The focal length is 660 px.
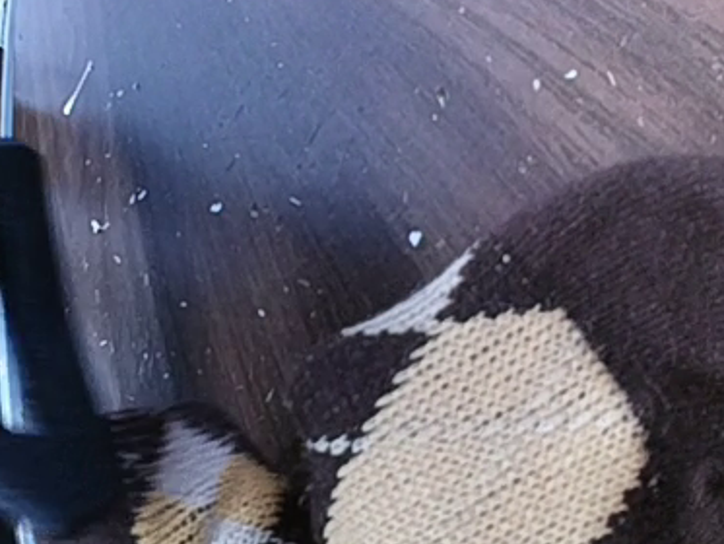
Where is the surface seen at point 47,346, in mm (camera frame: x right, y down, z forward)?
(-49, 12, 95)

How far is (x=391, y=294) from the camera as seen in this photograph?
12.2 centimetres

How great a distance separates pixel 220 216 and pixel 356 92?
0.05 meters

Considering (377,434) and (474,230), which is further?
(474,230)

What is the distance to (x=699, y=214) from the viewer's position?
0.07m

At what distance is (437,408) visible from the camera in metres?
0.08

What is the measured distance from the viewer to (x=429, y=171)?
122 millimetres

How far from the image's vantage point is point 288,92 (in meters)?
0.16

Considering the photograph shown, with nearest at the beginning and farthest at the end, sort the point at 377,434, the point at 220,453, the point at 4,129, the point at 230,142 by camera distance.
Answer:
1. the point at 377,434
2. the point at 220,453
3. the point at 230,142
4. the point at 4,129

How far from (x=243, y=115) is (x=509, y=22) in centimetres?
8.3

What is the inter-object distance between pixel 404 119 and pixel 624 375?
0.248 feet

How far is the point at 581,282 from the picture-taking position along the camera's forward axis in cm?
7.5

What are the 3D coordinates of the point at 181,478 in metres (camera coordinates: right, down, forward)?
(-0.027, 0.031, 0.094)

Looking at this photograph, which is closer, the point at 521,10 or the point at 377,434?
the point at 377,434

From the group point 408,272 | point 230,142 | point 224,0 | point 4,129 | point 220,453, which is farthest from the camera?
point 4,129

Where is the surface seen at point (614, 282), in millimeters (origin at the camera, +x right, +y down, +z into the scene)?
(29, 1, 73)

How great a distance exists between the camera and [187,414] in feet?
0.34

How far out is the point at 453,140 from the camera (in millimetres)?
119

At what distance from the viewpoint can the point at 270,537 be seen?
87 millimetres

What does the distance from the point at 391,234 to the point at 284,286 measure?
0.03 meters

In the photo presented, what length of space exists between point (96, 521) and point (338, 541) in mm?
34

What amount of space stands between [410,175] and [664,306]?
6.4cm

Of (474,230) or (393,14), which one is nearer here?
(474,230)
